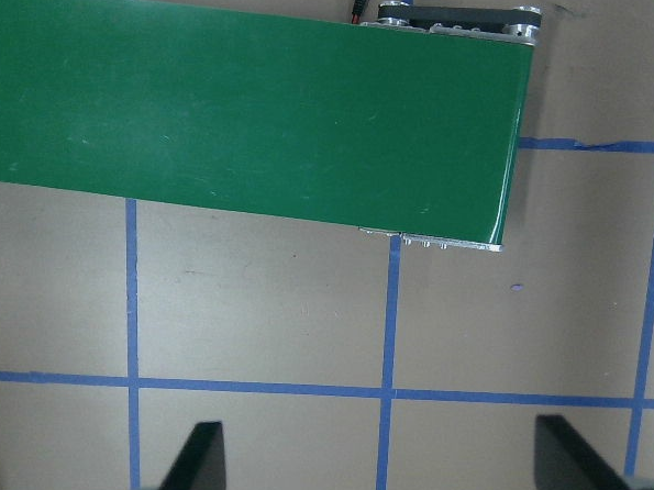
Estimate the real-world distance between the point at [413, 422] and the point at [93, 393].
31.4 cm.
Is the point at [594, 63] at a shallower depth than the point at [93, 393]?
Yes.
Is the point at [28, 316] more distant from the camera than 110 cm?
No.
Along the viewing direction, how far away is the point at [413, 422]?
49.5 cm.
Find the depth of the point at [292, 357].
49.1 cm.
From the camera, how far is the point at [555, 356]?
47.8 cm.
What is the distance between the point at [555, 356] and the point at [594, 63], measured point to point?
27.1 cm.
